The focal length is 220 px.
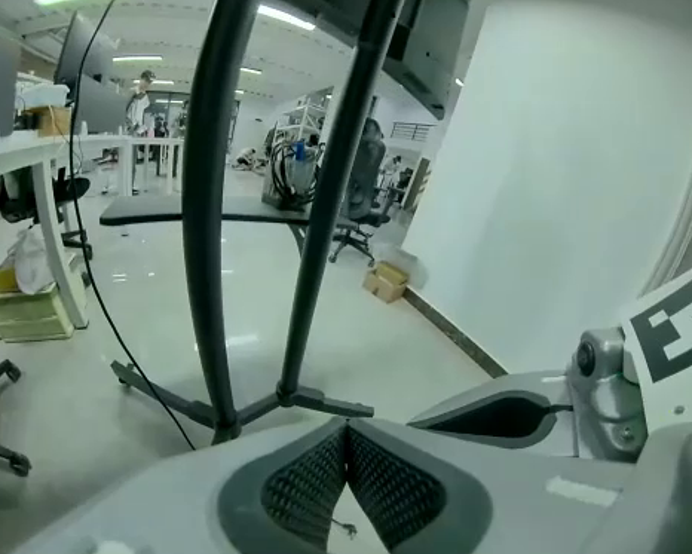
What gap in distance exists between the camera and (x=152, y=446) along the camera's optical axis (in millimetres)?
384

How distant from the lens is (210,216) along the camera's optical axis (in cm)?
24.8

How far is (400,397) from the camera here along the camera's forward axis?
82.8cm

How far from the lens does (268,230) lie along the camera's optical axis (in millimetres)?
2178

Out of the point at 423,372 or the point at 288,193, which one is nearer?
the point at 288,193

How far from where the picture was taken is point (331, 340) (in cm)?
103.1

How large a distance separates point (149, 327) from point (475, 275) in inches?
66.31

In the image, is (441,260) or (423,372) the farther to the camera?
(441,260)

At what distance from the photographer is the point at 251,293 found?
118.7 centimetres

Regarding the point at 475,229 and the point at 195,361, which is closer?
the point at 195,361

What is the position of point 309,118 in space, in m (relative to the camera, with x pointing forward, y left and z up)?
(4.421, 0.761, 3.472)

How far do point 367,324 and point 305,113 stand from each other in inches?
195.57

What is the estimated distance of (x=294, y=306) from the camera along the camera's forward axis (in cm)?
46.0

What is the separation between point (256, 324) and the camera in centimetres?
98.0

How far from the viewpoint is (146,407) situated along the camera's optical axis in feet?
1.542

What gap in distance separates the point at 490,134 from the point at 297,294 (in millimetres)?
1457

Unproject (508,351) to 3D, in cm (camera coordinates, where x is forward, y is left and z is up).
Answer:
(105.2, -91.9, -39.0)

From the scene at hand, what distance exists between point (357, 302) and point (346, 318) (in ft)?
0.735

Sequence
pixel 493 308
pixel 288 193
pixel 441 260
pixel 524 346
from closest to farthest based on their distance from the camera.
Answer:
pixel 288 193 < pixel 524 346 < pixel 493 308 < pixel 441 260

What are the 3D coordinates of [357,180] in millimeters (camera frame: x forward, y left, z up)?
(1695, -86, 748)

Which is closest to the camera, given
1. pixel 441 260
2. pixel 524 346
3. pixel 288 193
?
pixel 288 193

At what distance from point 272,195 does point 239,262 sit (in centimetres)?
119.5

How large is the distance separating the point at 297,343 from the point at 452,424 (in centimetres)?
43.4
